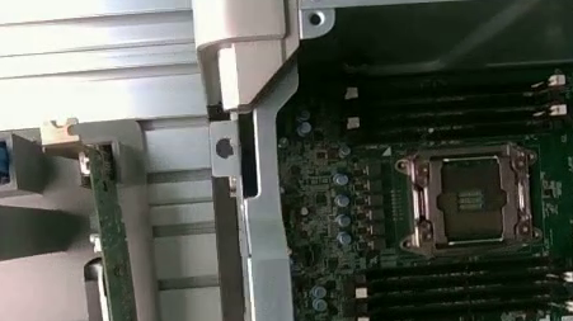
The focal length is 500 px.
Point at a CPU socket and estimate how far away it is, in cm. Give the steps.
Pixel: (469, 190)
Edges: (411, 204), (529, 195)
Span in pixels = √((529 - 411)² + (204 - 195)²) = 118 px
Actual span ≈ 8.5 cm
Depth = focal length · actual span / span in pixels = 500 · 8.5 / 118 = 36.0 cm
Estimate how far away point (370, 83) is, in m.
0.351
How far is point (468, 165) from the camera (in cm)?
35.2
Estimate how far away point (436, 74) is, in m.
0.351
